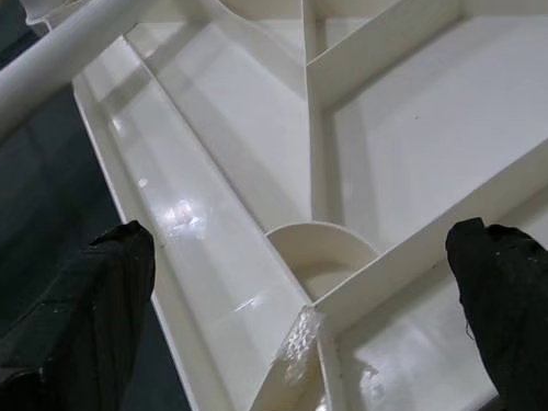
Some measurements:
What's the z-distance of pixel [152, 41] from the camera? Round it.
The camera is 33 cm from pixel [152, 41].

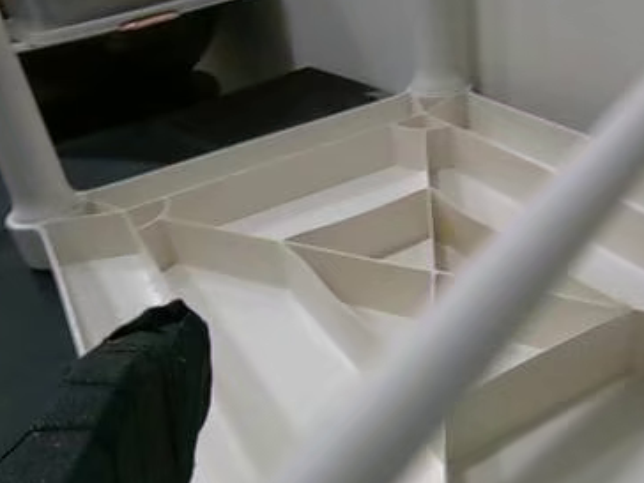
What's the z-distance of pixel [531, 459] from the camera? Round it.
The camera is 28 cm from pixel [531, 459].

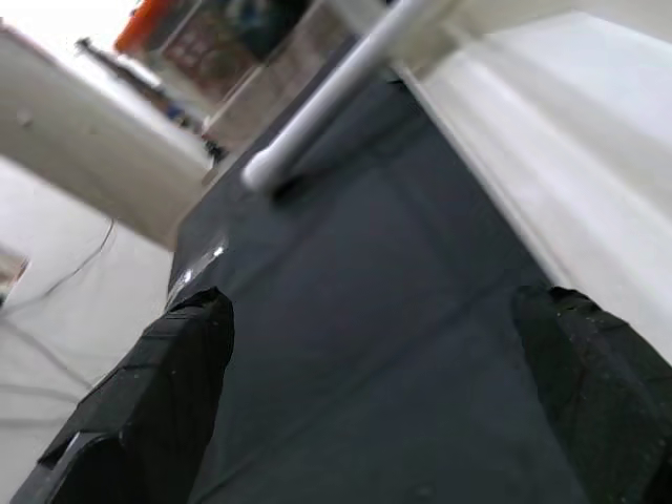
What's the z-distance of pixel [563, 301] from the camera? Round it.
The camera is 9 cm from pixel [563, 301].

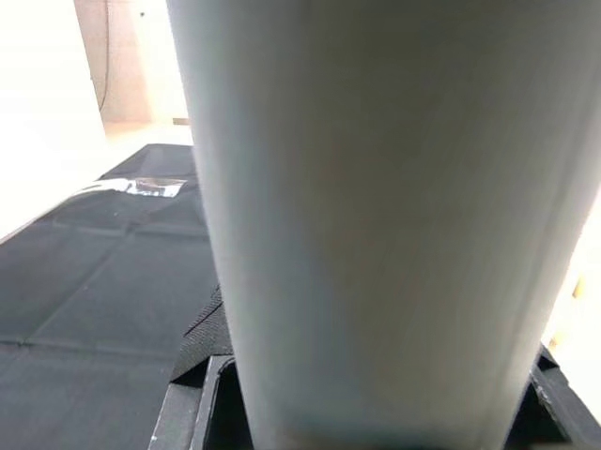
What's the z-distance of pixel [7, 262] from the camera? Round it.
The camera is 44 cm from pixel [7, 262].

